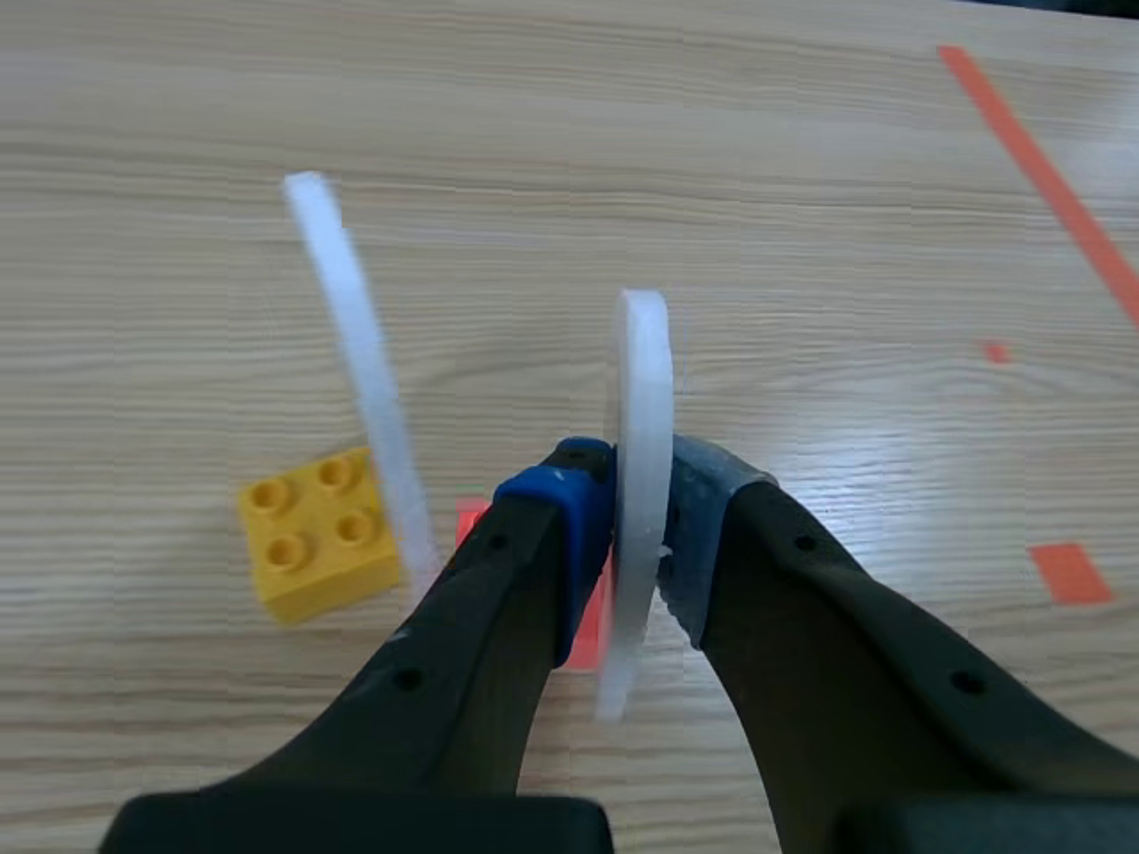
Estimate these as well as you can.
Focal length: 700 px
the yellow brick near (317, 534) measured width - 3.1 cm
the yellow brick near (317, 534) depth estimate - 16.2 cm
